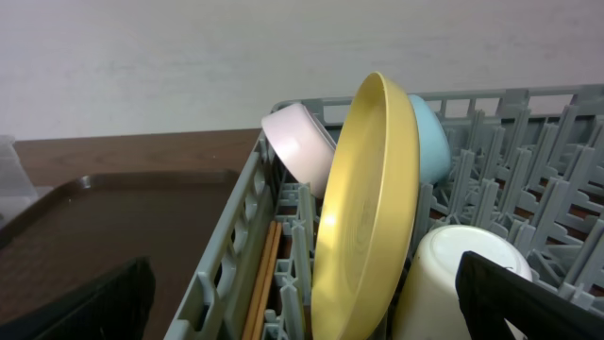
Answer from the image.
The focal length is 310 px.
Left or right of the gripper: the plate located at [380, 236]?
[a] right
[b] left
a
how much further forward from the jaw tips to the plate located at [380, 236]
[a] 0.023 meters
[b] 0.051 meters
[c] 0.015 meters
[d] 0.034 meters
d
